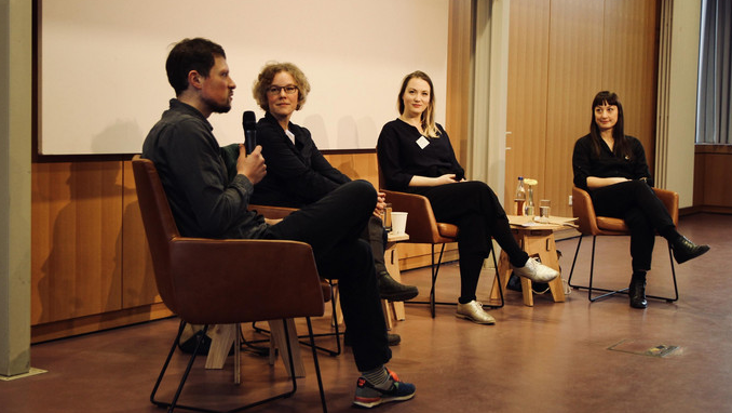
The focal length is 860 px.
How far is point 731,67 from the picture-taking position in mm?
10480

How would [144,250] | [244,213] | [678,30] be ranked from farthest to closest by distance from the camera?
[678,30], [144,250], [244,213]

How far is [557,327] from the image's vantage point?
14.4 ft

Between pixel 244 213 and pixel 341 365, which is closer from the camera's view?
pixel 244 213

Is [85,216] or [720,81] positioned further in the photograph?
[720,81]

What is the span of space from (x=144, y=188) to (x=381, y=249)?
151cm

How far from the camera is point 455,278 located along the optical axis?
5790mm

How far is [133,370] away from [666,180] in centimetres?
754

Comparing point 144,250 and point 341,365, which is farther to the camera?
point 144,250

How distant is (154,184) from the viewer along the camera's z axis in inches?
105

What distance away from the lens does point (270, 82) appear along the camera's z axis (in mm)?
4070

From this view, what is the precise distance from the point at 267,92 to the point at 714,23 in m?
8.27

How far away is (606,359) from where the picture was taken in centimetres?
375

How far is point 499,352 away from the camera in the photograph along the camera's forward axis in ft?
12.6

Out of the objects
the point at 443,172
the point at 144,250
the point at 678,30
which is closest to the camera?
the point at 144,250

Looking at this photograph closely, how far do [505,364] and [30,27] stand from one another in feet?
7.62

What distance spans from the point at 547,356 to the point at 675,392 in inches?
25.7

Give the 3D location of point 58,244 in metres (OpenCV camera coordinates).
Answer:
(-1.36, 0.17, 3.79)

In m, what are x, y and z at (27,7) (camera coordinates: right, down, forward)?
(-1.26, -0.74, 3.18)

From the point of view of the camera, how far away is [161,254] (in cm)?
271

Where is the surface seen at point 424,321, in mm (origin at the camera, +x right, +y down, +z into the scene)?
(306, 599, 4469)

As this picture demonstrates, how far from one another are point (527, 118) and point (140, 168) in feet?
16.4

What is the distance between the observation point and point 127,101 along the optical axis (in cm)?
399
